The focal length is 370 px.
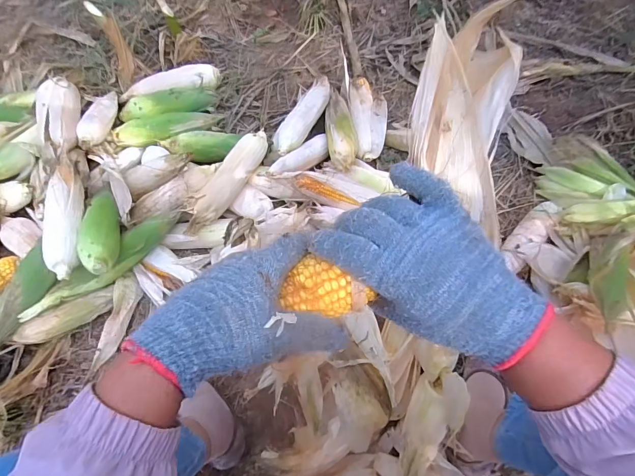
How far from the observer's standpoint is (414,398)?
65.1 centimetres

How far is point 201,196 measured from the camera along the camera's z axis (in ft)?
2.56

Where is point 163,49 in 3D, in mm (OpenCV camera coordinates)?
(-436, -534, 1045)

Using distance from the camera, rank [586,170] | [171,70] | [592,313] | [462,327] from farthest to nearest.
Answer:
[171,70]
[586,170]
[592,313]
[462,327]

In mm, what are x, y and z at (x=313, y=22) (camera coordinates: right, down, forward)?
(-13, -647, 1104)

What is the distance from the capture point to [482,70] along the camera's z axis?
318mm

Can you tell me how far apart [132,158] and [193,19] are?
529 millimetres

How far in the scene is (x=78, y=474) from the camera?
0.20 m

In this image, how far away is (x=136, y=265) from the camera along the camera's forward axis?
2.557ft

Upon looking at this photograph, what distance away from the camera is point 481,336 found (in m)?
0.27

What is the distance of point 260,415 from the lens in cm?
70.0

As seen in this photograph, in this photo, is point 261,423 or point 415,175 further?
point 261,423

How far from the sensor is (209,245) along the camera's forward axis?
817 millimetres

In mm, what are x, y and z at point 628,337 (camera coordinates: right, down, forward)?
(582, 186, 689)

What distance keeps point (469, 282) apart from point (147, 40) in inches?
45.41

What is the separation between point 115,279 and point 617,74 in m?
1.41

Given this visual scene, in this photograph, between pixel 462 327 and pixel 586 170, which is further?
pixel 586 170

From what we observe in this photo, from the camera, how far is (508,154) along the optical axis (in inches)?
36.54

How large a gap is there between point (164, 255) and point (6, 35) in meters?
0.99

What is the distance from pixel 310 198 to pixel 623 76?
98.9cm

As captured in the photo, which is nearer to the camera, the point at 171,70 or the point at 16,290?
the point at 16,290

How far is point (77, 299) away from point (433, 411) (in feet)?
2.31

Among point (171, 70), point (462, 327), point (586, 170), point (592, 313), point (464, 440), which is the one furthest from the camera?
point (171, 70)
